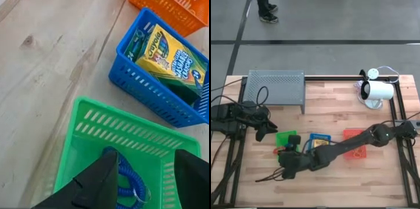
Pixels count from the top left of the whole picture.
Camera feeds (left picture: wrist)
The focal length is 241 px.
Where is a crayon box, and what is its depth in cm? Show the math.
Pixel: (172, 55)
Endpoints: (144, 41), (201, 86)
Apparent span = √((201 − 144)² + (86 − 41)²) = 73 px
Actual span ≈ 9.5 cm
Depth = focal length × actual span ÷ apparent span = 241 × 9.5 ÷ 73 = 31.4 cm
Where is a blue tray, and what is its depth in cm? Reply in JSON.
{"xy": [165, 110], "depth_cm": 31.2}
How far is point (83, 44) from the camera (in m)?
0.31
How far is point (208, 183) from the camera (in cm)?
7.4
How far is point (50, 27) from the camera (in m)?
0.30
